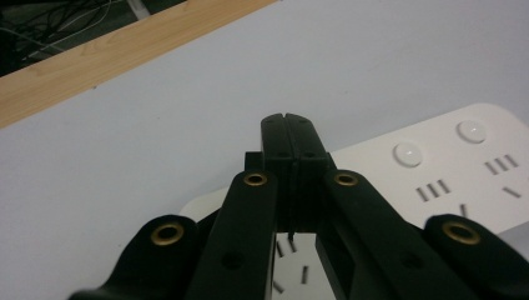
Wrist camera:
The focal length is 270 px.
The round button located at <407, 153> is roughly 1.4 centimeters across.
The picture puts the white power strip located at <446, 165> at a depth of 14.6 centimeters.
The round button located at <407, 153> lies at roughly 14.9 centimeters from the camera.
